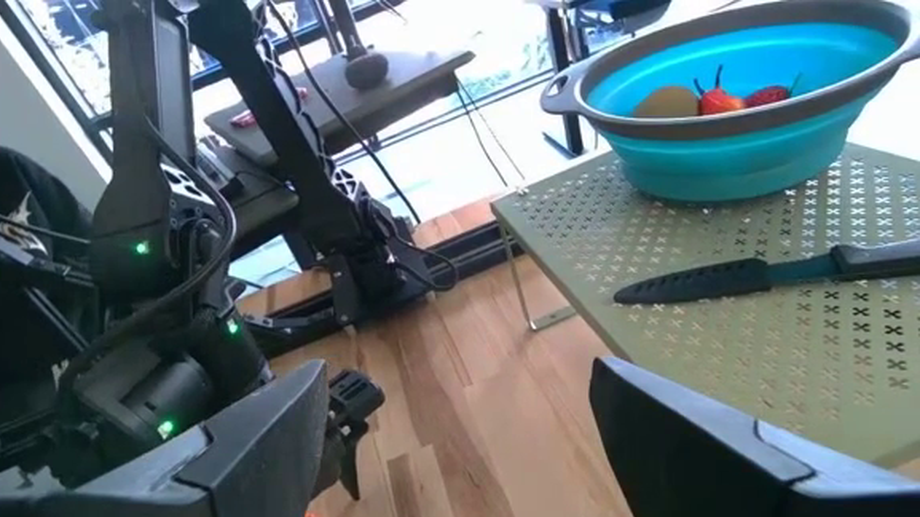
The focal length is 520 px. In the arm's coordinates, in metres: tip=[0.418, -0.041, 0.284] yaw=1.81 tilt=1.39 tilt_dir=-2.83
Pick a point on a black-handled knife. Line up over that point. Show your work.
Black-handled knife: pixel (748, 276)
Going straight down, the gripper lands: below the image
Offset right in the image ~ 0.136 m
Offset up in the image ~ 0.162 m
Image right, in the arm's axes = (cos(yaw), sin(yaw)) = (cos(1.81), sin(1.81)) = (-0.237, 0.972)
Image up, in the arm's axes = (-sin(yaw), cos(yaw)) = (-0.972, -0.237)
Move = offset right * image right + offset up * image up = 0.136 * (-0.237, 0.972) + 0.162 * (-0.972, -0.237) = (-0.190, 0.094) m
New position = tip + move = (0.418, -0.041) + (-0.190, 0.094) = (0.228, 0.053) m
Distance to move = sqrt((-0.190)**2 + 0.094**2) = 0.212 m
Lined up to begin with (within 0.02 m)? 0.212 >= 0.02, so no
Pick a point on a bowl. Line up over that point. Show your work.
Bowl: pixel (740, 153)
Going straight down, the gripper lands: below the image
Offset right in the image ~ 0.159 m
Offset up in the image ~ 0.213 m
Image right, in the arm's axes = (cos(yaw), sin(yaw)) = (cos(1.81), sin(1.81)) = (-0.237, 0.972)
Image up, in the arm's axes = (-sin(yaw), cos(yaw)) = (-0.972, -0.237)
Move = offset right * image right + offset up * image up = 0.159 * (-0.237, 0.972) + 0.213 * (-0.972, -0.237) = (-0.245, 0.104) m
New position = tip + move = (0.418, -0.041) + (-0.245, 0.104) = (0.173, 0.063) m
Distance to move = sqrt((-0.245)**2 + 0.104**2) = 0.266 m
Lined up to begin with (within 0.02 m)? 0.266 >= 0.02, so no
